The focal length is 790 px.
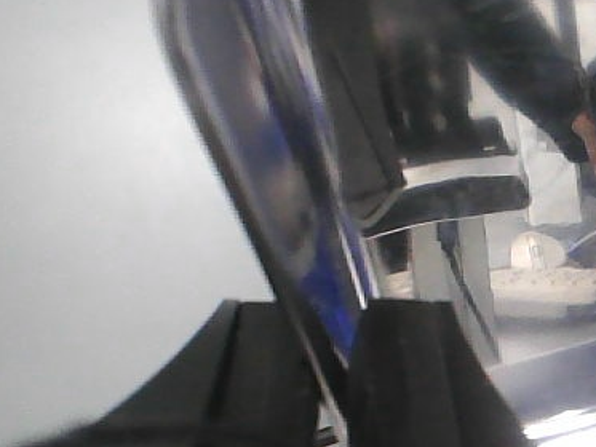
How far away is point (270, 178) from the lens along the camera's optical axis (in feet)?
0.443

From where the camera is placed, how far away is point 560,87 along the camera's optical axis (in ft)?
0.689

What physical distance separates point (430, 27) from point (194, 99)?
0.071 m

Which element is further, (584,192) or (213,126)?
(584,192)

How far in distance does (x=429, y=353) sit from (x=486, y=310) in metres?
0.147

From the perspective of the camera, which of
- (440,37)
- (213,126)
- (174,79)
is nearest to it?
(213,126)

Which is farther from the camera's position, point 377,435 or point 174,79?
point 174,79

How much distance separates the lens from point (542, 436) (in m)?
0.225

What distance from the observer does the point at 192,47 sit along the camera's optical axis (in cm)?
14.0

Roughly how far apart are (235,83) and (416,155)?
7.6 cm

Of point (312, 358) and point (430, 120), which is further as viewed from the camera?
point (430, 120)

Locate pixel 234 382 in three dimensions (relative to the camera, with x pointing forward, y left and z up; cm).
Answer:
(9.4, 0.7, -1.9)

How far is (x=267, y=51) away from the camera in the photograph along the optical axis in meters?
0.155

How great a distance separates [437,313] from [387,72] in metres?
0.091

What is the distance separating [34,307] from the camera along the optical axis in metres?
0.976

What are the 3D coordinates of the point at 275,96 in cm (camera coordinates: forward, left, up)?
(14.9, 0.4, 2.4)

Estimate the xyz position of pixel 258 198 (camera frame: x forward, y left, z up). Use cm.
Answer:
(12.4, 0.6, 0.4)

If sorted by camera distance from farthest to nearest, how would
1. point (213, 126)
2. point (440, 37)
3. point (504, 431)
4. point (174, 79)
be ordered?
1. point (174, 79)
2. point (440, 37)
3. point (213, 126)
4. point (504, 431)

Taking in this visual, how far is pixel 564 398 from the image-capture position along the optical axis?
0.230m

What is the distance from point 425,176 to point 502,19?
0.148 ft

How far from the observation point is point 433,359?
99 millimetres

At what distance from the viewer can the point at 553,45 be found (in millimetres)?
208
